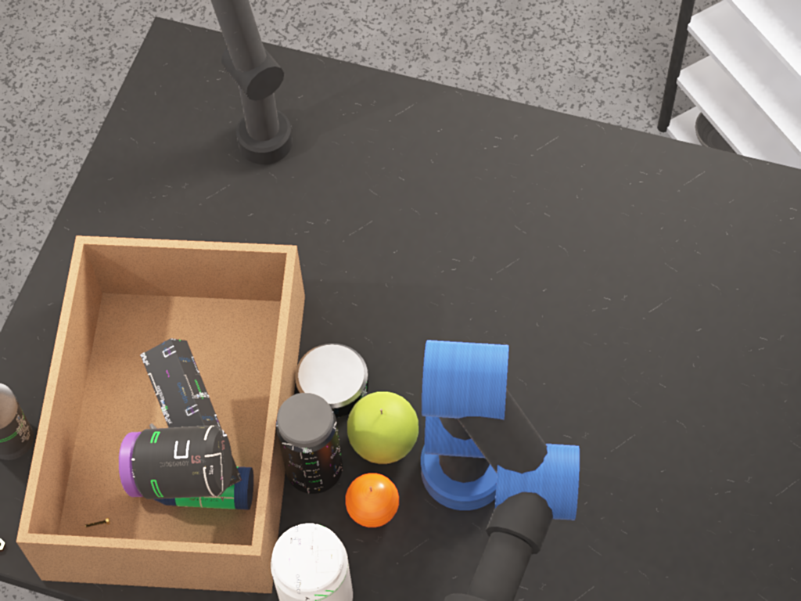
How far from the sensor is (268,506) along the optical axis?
1720 mm

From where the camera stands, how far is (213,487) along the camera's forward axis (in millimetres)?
1689

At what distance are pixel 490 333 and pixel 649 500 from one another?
0.279 m

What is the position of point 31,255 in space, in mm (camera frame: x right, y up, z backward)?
(-628, 77, -2721)

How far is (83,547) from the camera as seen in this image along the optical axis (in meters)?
1.689

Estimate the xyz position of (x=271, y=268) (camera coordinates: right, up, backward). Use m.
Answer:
(-0.152, 0.038, -1.887)

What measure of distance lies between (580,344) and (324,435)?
0.373 meters

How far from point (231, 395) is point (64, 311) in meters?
0.221

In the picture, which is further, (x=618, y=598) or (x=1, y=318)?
(x=1, y=318)

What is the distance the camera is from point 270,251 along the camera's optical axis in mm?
1855

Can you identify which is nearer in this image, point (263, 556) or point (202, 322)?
point (263, 556)

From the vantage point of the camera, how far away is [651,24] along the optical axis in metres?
2.928

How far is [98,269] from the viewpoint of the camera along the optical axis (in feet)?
6.295

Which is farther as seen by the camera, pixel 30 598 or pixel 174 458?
pixel 30 598

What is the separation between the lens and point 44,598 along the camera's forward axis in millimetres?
2422

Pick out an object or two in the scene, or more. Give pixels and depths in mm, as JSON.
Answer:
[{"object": "jar", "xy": [310, 566], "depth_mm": 1657}]

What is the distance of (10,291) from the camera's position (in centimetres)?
268.7

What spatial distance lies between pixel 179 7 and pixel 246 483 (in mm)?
1427
